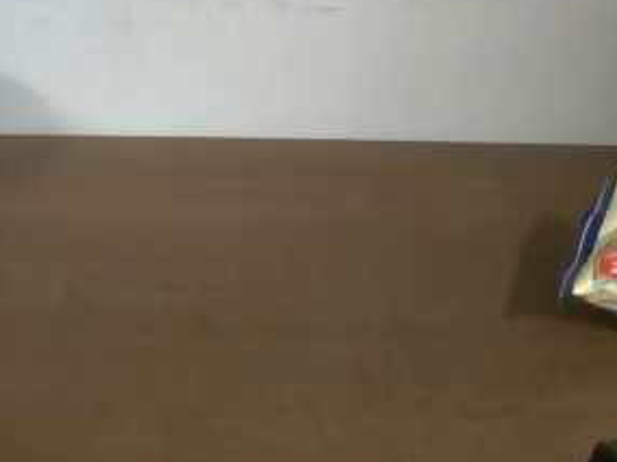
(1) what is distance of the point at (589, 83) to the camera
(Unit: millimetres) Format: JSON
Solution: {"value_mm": 641}
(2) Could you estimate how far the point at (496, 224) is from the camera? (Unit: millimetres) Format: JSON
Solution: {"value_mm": 524}
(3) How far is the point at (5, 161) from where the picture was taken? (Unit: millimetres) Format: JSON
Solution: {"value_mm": 558}
